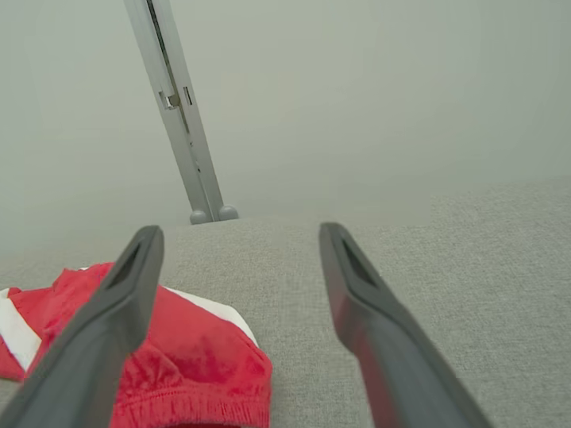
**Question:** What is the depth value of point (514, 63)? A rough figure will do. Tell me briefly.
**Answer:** I'd say 0.71 m.

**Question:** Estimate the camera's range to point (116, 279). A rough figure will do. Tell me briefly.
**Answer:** About 0.09 m.

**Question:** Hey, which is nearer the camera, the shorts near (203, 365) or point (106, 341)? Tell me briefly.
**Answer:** Point (106, 341), I think.

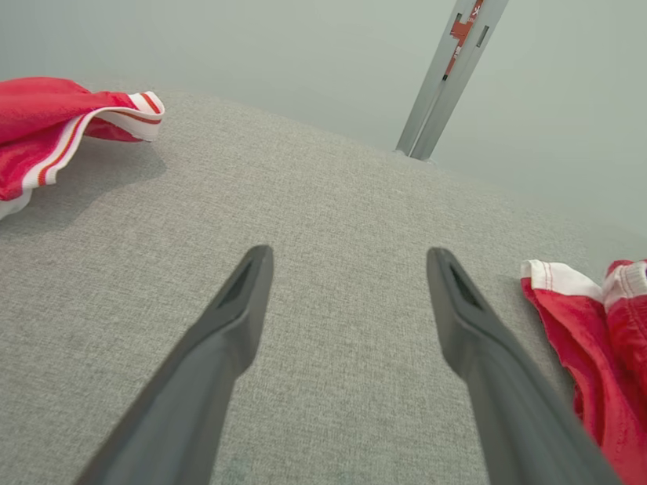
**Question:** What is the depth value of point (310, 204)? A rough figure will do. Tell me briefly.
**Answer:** I'd say 0.30 m.

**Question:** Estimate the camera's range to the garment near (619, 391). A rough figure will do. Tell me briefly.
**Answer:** About 0.20 m.

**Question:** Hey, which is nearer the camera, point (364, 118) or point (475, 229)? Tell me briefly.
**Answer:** Point (475, 229), I think.

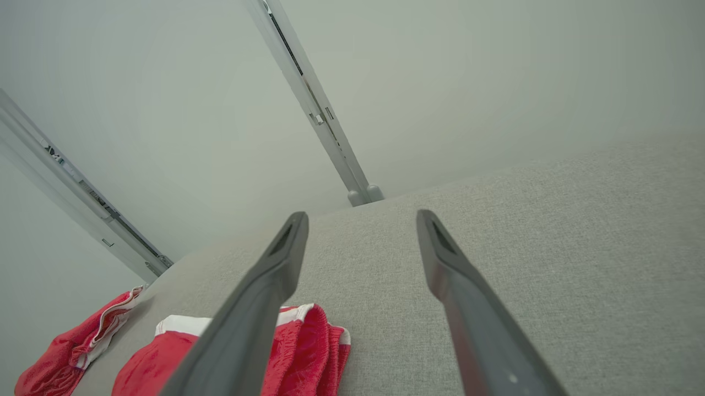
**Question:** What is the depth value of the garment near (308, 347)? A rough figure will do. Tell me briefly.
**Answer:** I'd say 0.24 m.

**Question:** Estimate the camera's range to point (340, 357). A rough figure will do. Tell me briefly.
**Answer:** About 0.25 m.

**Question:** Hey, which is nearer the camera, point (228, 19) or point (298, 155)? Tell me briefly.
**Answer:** Point (228, 19), I think.

